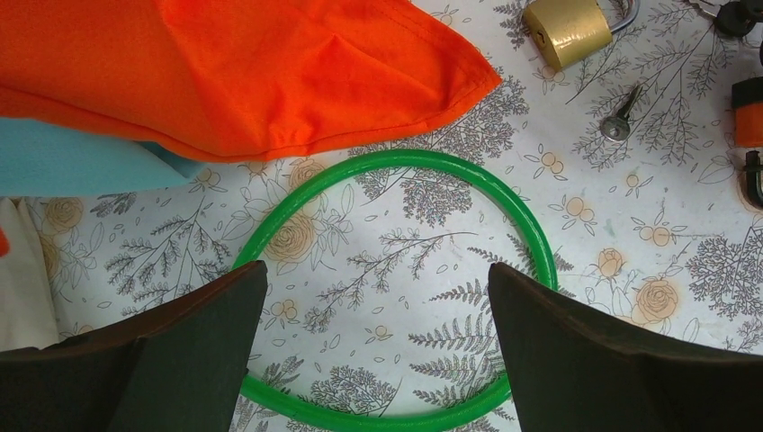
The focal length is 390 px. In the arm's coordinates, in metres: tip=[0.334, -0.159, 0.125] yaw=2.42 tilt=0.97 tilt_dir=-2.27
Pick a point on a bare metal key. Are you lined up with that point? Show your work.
Bare metal key: at (622, 118)
Going straight down, the gripper lands at: (384, 264)
Offset right in the picture ≈ 0.161 m
Offset up in the picture ≈ 0.098 m
Picture right, in the arm's axes = (cos(yaw), sin(yaw)) = (cos(2.42), sin(2.42)) = (-0.751, 0.661)
Picture up, in the arm's axes = (-sin(yaw), cos(yaw)) = (-0.661, -0.751)
Move = offset right × picture right + offset up × picture up = 0.161 × (-0.751, 0.661) + 0.098 × (-0.661, -0.751) = (-0.186, 0.033) m
Goal = tip + move = (0.334, -0.159) + (-0.186, 0.033) = (0.148, -0.126) m
Length of the move = √((-0.186)² + 0.033²) = 0.189 m
Lined up (within 0.02 m)? 0.189 ≥ 0.02, so no
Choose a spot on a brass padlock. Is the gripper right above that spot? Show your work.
Brass padlock: at (570, 29)
Going straight down, the gripper lands at: (384, 264)
Offset right in the picture ≈ 0.120 m
Offset up in the picture ≈ 0.151 m
Picture right, in the arm's axes = (cos(yaw), sin(yaw)) = (cos(2.42), sin(2.42)) = (-0.751, 0.661)
Picture up, in the arm's axes = (-sin(yaw), cos(yaw)) = (-0.661, -0.751)
Move = offset right × picture right + offset up × picture up = 0.120 × (-0.751, 0.661) + 0.151 × (-0.661, -0.751) = (-0.190, -0.034) m
Goal = tip + move = (0.334, -0.159) + (-0.190, -0.034) = (0.144, -0.193) m
Length of the move = √((-0.190)² + (-0.034)²) = 0.193 m
Lined up (within 0.02 m)? 0.193 ≥ 0.02, so no
